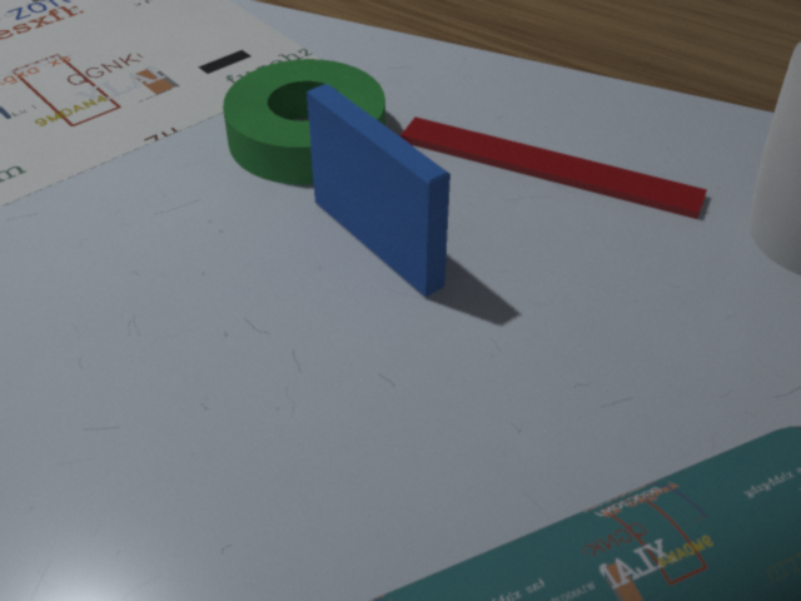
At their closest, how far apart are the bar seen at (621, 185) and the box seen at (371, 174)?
approx. 0.047 m
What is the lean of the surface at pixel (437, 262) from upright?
approx. 0 deg
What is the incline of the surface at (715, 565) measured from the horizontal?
approx. 16 deg
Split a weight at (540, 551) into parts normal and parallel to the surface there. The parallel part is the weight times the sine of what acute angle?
approx. 30 deg
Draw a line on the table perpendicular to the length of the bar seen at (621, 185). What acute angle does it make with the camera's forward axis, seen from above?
approx. 24 deg
